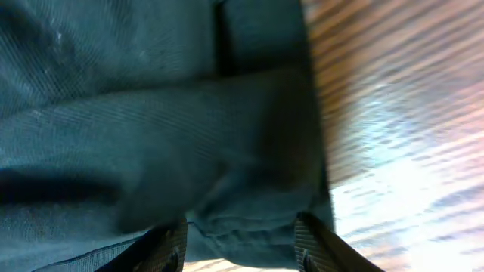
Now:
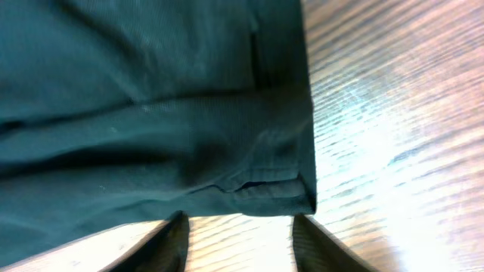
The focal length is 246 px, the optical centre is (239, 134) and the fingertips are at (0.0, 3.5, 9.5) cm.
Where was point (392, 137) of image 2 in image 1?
[435, 172]
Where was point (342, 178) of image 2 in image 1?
[359, 224]
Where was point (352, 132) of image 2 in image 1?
[374, 162]
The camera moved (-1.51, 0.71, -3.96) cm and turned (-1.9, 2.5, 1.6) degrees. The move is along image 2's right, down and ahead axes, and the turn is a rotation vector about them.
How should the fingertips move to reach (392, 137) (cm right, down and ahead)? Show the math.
Same point in image 1: (435, 172)
Lens distortion: small
Corrected for the turn = (435, 172) rotated by (1.9, -2.5, -1.6) degrees = (418, 157)
Shift in x = 418 - 392 = 26 px
Pixels from centre = 418 - 239 = 179 px
Depth = (focal length * move right - pixels from centre * move ahead) / shift = (246 * (-1.51) - 179 * (-3.96)) / 26 = (-371.46 - (-708.84)) / 26 = 337.38 / 26 = 13.0 cm
Right of the camera = (x - centre x) * depth / focal length = (392 - 239) * 13.0 / 246 = 8.1 cm
Down from the camera = (y - centre y) * depth / focal length = (137 - 134) * 13.0 / 246 = 0.2 cm
Offset = (right, down, depth) - fingertips = (8.1, 0.2, 13.0) - (0.0, 3.5, 9.5) = (8.1, -3.3, 3.5) cm
Would the fingertips close on that exact spot? no
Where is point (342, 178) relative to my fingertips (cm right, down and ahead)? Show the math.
Same point in image 1: (359, 224)
Lens distortion: small
Corrected for the turn = (359, 224) rotated by (1.9, -2.5, -1.6) degrees = (347, 210)
Shift in y = 210 - 178 = 32 px
Pixels from centre = 210 - 134 = 76 px
Depth = (focal length * move down - pixels from centre * move ahead) / shift = (246 * 0.71 - 76 * (-3.96)) / 32 = (174.66 - (-300.96)) / 32 = 475.62 / 32 = 14.9 cm
Right of the camera = (x - centre x) * depth / focal length = (342 - 239) * 14.9 / 246 = 6.2 cm
Down from the camera = (y - centre y) * depth / focal length = (178 - 134) * 14.9 / 246 = 2.7 cm
Offset = (right, down, depth) - fingertips = (6.2, 2.7, 14.9) - (0.0, 3.5, 9.5) = (6.2, -0.8, 5.4) cm
Would the fingertips close on that exact spot? no
